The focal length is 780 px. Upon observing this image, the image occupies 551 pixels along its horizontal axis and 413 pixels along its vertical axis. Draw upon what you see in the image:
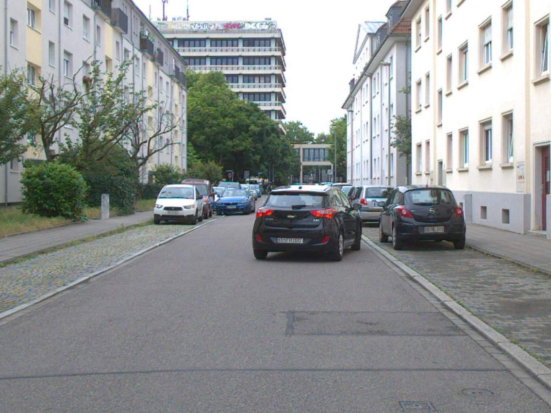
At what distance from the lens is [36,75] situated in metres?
40.5

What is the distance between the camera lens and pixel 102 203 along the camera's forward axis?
31.8 meters

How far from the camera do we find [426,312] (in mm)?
9298

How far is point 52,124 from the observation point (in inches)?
1421

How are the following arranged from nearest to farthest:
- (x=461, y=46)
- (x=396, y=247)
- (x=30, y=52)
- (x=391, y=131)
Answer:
(x=396, y=247) < (x=461, y=46) < (x=30, y=52) < (x=391, y=131)

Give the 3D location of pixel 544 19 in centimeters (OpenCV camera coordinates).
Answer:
(685, -455, 1957)

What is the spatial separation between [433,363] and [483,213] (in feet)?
65.1

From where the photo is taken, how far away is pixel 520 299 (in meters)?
10.3

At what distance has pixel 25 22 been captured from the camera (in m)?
38.0

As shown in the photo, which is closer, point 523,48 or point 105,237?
point 523,48

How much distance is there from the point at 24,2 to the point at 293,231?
90.8ft

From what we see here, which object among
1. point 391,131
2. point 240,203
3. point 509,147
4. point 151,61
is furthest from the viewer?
point 151,61

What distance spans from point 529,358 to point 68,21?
43.3 metres

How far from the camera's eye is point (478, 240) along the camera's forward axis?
761 inches

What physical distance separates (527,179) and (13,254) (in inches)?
515

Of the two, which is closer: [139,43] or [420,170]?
[420,170]

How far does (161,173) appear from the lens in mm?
62622

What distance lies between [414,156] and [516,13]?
790 inches

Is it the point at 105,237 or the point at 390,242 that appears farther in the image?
the point at 105,237

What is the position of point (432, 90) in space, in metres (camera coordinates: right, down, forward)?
(7.30, -5.14, 36.11)

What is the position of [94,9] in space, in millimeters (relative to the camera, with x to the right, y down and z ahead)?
(-11685, -12147, 51055)

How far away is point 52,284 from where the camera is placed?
13104mm

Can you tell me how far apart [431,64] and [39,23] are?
1998 centimetres
